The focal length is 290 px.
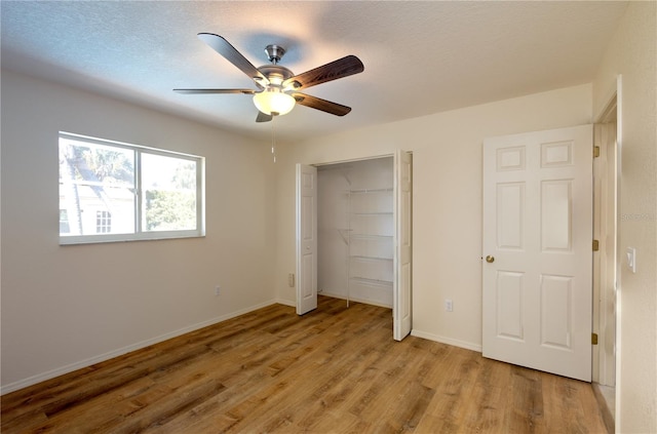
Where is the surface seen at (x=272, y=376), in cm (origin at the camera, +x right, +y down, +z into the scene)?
(-49, 139, 250)

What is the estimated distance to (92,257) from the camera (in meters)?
2.68

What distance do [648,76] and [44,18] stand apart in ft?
10.2

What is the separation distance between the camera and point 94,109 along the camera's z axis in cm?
269

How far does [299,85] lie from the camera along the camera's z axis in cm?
181

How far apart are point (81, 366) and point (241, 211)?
7.52ft

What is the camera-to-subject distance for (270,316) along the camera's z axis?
3.97 m

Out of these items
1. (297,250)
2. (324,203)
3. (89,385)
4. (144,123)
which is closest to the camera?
(89,385)

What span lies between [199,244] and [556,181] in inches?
149

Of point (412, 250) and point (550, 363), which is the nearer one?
point (550, 363)

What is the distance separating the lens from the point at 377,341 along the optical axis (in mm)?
3188

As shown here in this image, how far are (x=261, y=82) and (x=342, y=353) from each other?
255 cm

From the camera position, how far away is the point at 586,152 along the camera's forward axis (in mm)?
2367

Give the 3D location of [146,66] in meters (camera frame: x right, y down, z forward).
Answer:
(-1.37, -1.14, 2.16)

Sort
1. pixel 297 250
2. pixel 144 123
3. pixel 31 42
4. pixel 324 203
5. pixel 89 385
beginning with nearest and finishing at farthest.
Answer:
pixel 31 42, pixel 89 385, pixel 144 123, pixel 297 250, pixel 324 203

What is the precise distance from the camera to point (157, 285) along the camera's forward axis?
3.16m

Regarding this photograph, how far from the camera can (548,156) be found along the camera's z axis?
2508mm

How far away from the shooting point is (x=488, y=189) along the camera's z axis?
2783mm

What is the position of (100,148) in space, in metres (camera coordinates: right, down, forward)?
(-2.24, -0.67, 2.81)

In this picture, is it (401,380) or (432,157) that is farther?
(432,157)

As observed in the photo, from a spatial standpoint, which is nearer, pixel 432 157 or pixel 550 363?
pixel 550 363

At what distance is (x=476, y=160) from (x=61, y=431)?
3.97 metres

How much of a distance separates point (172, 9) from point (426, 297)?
10.9 feet
